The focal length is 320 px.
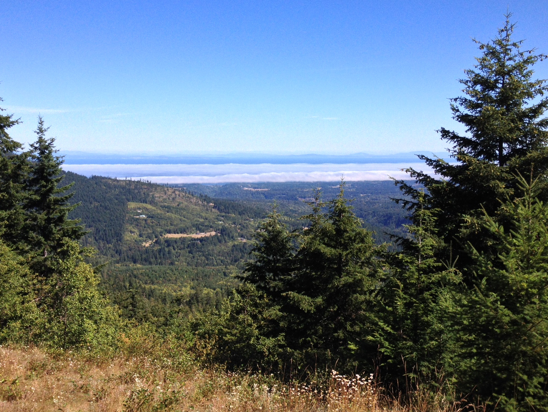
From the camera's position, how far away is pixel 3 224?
54.4ft

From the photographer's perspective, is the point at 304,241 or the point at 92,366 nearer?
the point at 92,366

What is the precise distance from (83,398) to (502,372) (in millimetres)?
5968

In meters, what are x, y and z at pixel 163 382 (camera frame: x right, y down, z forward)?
(-2.06, 3.28, 5.95)

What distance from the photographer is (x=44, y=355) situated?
725 cm

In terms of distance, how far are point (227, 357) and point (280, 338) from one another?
2.75 m

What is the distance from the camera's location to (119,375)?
616 centimetres

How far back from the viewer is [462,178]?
917 cm

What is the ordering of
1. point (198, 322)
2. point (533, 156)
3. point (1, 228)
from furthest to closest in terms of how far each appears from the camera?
point (198, 322), point (1, 228), point (533, 156)

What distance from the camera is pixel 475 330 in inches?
168

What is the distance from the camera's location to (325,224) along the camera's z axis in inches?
486

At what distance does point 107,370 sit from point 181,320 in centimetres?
5627

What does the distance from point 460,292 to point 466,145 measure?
6.35 meters

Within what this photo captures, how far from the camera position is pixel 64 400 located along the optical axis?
4.75m

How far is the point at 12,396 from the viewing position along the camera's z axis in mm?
4641

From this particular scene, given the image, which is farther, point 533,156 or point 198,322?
point 198,322

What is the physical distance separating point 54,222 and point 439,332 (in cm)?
2068

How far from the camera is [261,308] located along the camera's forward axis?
48.6 ft

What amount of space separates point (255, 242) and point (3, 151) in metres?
15.4

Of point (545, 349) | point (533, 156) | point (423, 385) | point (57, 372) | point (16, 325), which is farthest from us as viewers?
point (16, 325)

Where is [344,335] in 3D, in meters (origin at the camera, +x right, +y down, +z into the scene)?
(2.55, 4.64, 11.48)

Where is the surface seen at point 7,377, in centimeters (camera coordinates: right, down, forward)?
(-447, 287, 536)

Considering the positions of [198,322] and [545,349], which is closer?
[545,349]
